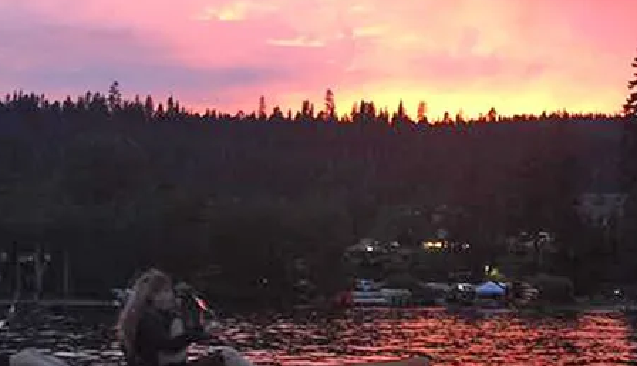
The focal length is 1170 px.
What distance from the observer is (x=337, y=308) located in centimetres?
7209

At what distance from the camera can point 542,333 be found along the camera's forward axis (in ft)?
131

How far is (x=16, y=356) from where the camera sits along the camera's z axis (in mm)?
15841

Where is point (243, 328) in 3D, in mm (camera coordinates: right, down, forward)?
(-2744, 5391, 43799)

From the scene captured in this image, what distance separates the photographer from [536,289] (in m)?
76.0

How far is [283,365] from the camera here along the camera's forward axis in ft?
80.0

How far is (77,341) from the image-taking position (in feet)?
113

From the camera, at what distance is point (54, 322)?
1941 inches

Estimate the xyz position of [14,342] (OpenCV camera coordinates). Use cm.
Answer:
(-853, 455, 3428)

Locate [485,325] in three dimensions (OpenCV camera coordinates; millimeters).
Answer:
(6771, 5783, 47015)

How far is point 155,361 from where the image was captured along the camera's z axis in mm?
15633

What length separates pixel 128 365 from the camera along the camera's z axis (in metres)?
15.9
